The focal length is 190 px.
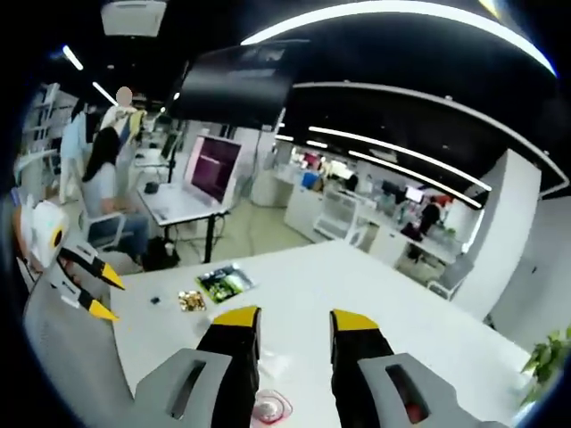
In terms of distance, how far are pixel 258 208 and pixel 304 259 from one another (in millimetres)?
3107

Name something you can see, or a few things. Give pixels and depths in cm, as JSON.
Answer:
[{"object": "monitor", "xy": [213, 169], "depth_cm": 64.8}]

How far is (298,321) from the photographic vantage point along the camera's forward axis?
1.466 ft

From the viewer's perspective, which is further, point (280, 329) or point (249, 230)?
point (249, 230)

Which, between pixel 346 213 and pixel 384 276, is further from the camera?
pixel 346 213

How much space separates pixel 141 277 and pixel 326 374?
0.518 metres

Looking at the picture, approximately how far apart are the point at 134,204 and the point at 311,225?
2411 mm

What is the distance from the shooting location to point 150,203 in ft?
1.652

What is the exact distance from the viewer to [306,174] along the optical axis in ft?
10.273

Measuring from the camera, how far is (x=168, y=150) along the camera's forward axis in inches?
41.98

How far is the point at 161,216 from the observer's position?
18.41 inches

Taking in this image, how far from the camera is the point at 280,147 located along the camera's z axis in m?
4.807

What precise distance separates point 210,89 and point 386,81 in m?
2.654

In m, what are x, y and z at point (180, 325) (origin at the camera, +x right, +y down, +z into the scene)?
(-0.250, 0.220, 0.307)

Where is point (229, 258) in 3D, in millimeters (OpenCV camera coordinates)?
(-712, 367, 1897)

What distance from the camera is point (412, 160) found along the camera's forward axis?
14.205 feet

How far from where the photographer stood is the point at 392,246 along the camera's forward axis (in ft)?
7.082

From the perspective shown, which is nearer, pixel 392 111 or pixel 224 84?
pixel 224 84
